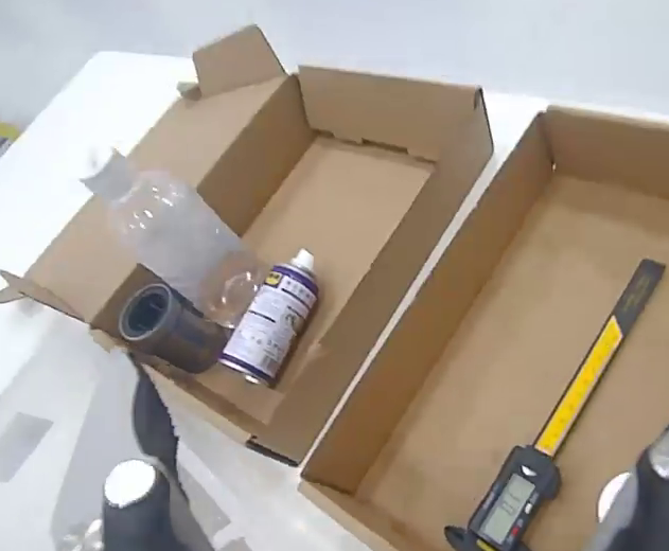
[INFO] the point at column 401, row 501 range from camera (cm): 32.2
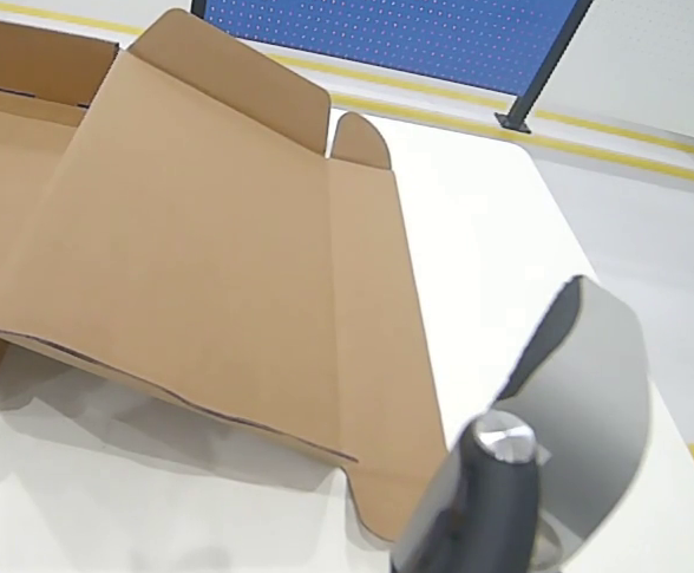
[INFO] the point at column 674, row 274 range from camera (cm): 226.1
